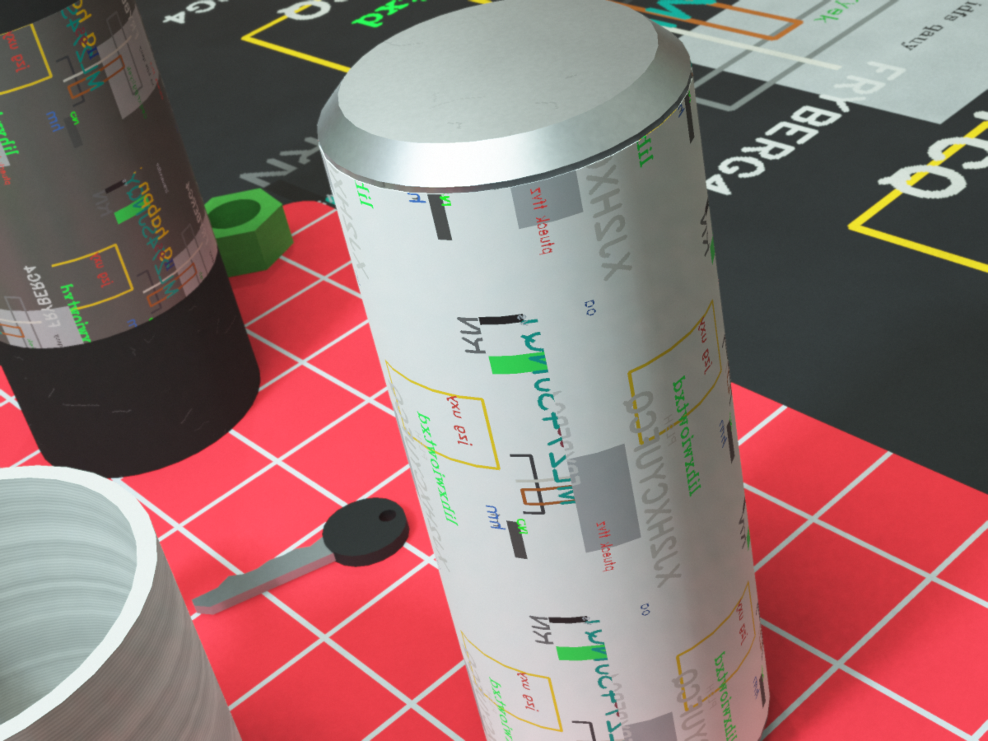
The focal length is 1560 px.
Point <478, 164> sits 0.197m from the camera.
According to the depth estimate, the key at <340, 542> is 0.343m from the camera.
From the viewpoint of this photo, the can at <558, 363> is 0.213m away.
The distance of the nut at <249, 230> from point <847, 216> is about 0.168m.
